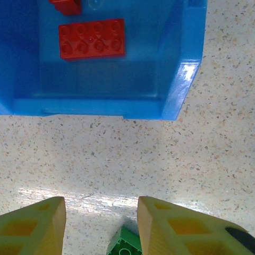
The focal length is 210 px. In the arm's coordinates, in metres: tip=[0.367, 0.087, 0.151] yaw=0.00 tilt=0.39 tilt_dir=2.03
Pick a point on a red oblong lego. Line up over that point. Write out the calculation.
Red oblong lego: at (92, 39)
Going straight down, the gripper lands at: (122, 146)
Offset right in the image ~ -0.027 m
Offset up in the image ~ 0.108 m
Image right, in the arm's axes = (cos(yaw), sin(yaw)) = (cos(0.00), sin(0.00)) = (1.000, 0.000)
Image up, in the arm's axes = (-sin(yaw), cos(yaw)) = (0.000, 1.000)
Move = offset right * image right + offset up * image up = -0.027 * (1.000, 0.000) + 0.108 * (0.000, 1.000) = (-0.027, 0.108) m
Goal = tip + move = (0.367, 0.087) + (-0.027, 0.108) = (0.340, 0.195) m
Distance to move = sqrt((-0.027)**2 + 0.108**2) = 0.111 m
Lined up to begin with (within 0.02 m)? 0.111 >= 0.02, so no
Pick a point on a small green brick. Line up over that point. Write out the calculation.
Small green brick: at (124, 245)
Going straight down, the gripper lands at: (122, 146)
Offset right in the image ~ 0.003 m
Offset up in the image ~ -0.108 m
Image right, in the arm's axes = (cos(yaw), sin(yaw)) = (cos(0.00), sin(0.00)) = (1.000, 0.000)
Image up, in the arm's axes = (-sin(yaw), cos(yaw)) = (0.000, 1.000)
Move = offset right * image right + offset up * image up = 0.003 * (1.000, 0.000) + (-0.108) * (0.000, 1.000) = (0.003, -0.108) m
Goal = tip + move = (0.367, 0.087) + (0.003, -0.108) = (0.370, -0.021) m
Distance to move = sqrt(0.003**2 + (-0.108)**2) = 0.108 m
Lined up to begin with (within 0.02 m)? 0.108 >= 0.02, so no
